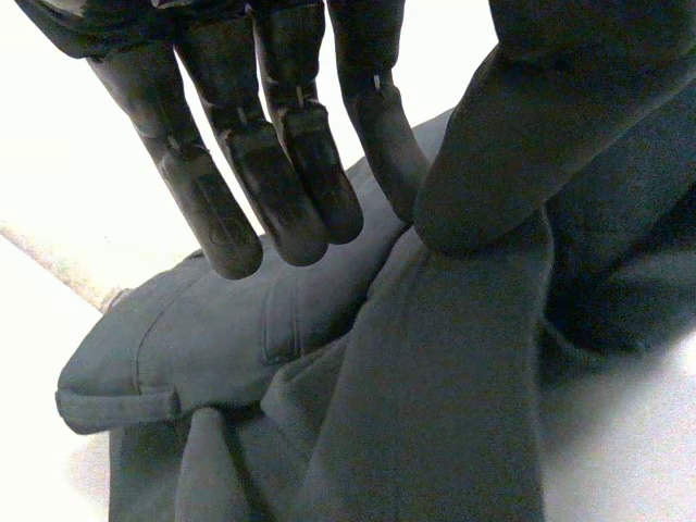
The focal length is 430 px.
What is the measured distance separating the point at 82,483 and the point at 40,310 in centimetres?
17.5

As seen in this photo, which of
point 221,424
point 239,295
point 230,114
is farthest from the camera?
point 239,295

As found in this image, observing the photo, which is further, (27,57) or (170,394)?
(27,57)

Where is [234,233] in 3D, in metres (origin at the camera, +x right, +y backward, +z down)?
(-0.033, -0.122, -0.009)

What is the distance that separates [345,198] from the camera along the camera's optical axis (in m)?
0.14

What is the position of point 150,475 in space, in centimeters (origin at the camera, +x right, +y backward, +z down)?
(-9.1, -19.4, 9.7)

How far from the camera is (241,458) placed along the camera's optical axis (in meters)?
0.15

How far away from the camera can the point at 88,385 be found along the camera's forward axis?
0.19 meters

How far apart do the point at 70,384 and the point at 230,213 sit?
0.13 metres

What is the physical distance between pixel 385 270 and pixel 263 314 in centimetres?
5.7

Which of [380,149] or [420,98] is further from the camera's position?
[420,98]

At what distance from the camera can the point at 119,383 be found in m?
0.19

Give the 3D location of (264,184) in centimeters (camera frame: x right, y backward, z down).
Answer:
(-2.5, -12.7, -2.4)

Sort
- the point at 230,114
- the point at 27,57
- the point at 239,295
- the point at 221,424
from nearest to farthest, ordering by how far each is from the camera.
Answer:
the point at 230,114, the point at 221,424, the point at 239,295, the point at 27,57

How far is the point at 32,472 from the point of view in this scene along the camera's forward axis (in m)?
0.21

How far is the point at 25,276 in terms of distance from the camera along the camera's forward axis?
0.36 meters

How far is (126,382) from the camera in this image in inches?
7.35

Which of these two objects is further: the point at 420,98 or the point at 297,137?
the point at 420,98

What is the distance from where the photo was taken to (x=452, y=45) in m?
0.48

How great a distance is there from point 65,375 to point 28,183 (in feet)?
0.98

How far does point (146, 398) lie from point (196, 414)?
25 mm

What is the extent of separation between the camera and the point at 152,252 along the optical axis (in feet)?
1.40

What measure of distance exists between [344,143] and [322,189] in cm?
34.2
